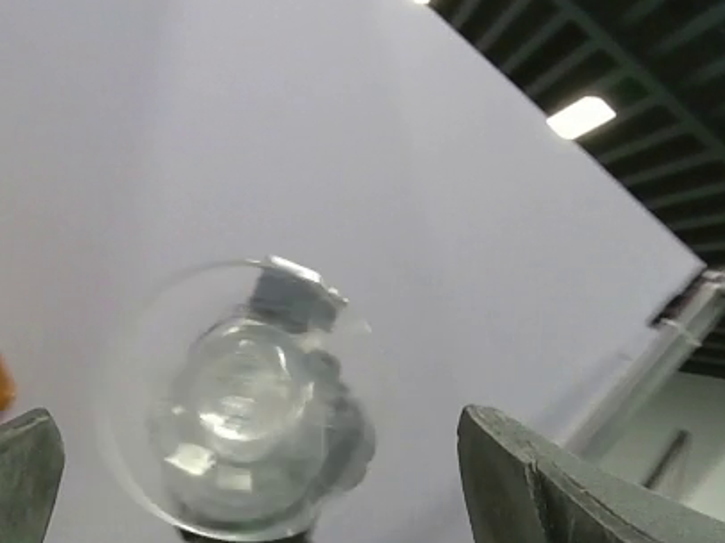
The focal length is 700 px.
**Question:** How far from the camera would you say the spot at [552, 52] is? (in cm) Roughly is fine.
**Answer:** 298 centimetres.

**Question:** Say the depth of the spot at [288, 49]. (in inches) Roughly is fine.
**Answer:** 34 inches.

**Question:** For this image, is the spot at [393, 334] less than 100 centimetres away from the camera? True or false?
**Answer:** True.

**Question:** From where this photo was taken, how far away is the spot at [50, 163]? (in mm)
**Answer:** 824 millimetres.

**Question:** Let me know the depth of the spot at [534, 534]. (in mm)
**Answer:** 104 millimetres.

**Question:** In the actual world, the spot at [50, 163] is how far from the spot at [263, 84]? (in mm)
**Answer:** 273 millimetres.

